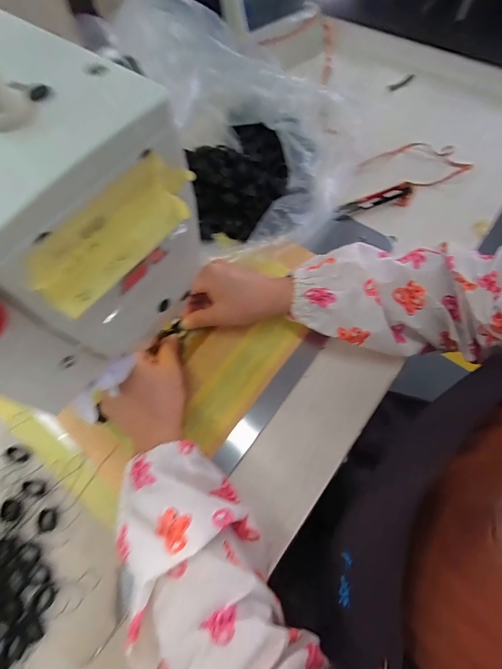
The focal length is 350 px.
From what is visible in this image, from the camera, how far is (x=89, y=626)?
27.9cm

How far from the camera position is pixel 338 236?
42.8cm

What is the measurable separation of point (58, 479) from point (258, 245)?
1.049 feet

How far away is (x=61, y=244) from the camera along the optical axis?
0.487ft

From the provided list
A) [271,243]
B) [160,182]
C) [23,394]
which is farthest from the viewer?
[271,243]

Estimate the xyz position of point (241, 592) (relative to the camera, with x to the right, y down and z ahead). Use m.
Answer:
(-0.007, 0.182, 0.243)

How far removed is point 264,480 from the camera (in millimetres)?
323

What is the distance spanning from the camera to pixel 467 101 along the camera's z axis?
51.6 cm

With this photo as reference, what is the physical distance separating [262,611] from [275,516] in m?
0.08

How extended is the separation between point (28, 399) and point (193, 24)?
0.42 meters

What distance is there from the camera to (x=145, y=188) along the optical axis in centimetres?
16.8

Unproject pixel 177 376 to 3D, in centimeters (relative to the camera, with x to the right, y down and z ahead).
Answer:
(-7.0, 4.0, 33.0)

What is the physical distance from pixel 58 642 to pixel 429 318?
16.54 inches

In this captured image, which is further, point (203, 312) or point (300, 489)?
point (203, 312)

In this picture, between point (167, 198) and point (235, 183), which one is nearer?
point (167, 198)

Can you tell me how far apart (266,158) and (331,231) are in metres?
0.13

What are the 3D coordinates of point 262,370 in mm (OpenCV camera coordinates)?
(12, 38, 367)

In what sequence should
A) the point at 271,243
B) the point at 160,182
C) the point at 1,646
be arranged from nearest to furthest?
1. the point at 160,182
2. the point at 1,646
3. the point at 271,243

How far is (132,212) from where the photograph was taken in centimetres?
16.8

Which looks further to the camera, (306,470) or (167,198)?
(306,470)

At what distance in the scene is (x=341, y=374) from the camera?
365 millimetres

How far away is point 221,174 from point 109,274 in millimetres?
321

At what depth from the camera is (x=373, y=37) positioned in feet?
1.91
